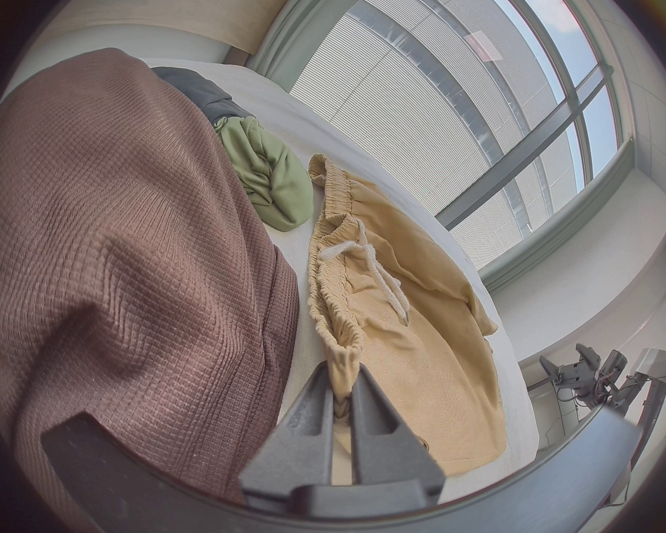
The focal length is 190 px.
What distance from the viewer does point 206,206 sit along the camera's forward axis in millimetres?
78

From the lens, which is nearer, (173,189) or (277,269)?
(173,189)

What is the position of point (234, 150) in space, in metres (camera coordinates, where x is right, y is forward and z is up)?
(-0.080, 0.126, 0.094)

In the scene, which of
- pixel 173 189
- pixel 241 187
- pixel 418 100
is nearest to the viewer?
pixel 173 189

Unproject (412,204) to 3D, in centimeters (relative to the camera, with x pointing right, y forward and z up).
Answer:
(32.7, 71.9, 25.6)

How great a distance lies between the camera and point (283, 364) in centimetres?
9.5

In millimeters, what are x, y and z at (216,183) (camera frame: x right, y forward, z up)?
(-69, 94, 49)

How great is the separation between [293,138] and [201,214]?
30.6 centimetres

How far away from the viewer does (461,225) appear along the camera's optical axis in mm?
1249

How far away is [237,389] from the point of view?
6.6cm

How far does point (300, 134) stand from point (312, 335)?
1.279 ft

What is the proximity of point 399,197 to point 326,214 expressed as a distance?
1.683 ft

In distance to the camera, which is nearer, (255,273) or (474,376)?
(255,273)

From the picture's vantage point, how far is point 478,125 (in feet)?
2.685

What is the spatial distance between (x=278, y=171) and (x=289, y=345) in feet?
0.435

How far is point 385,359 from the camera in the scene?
12.0cm

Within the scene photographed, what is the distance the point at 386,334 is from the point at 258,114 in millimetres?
396

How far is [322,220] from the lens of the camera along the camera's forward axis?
7.43 inches

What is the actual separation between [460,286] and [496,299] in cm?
206.1

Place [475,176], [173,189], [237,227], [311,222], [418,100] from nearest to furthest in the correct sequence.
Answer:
[173,189] < [237,227] < [311,222] < [418,100] < [475,176]

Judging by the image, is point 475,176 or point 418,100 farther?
point 475,176

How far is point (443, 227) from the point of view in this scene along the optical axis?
3.975ft

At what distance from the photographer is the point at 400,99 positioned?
78.4cm
